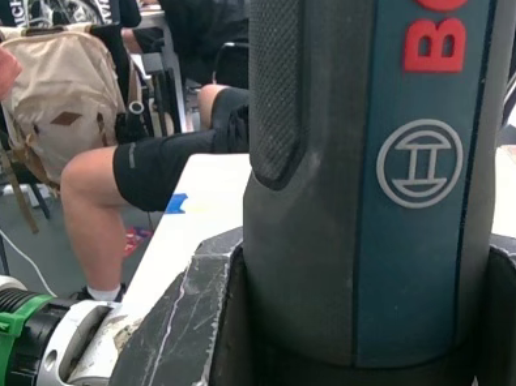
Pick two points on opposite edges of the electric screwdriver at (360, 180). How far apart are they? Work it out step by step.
Real size ≈ 3.2 cm
Endpoints: (251, 177), (493, 185)
Apparent size = √((493 - 251)² + (185 - 177)²) = 242 px
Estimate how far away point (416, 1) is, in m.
0.058
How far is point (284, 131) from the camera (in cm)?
6.5
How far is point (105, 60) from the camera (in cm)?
125.2
